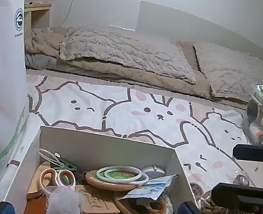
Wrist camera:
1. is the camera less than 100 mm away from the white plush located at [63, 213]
nope
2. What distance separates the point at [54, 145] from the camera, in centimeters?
33.3 cm
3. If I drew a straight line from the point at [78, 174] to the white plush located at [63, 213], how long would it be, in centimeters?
11.6 cm
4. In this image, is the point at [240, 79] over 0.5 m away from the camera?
yep
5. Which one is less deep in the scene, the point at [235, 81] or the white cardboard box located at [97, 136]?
the white cardboard box located at [97, 136]
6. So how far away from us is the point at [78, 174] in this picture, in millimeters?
328 mm
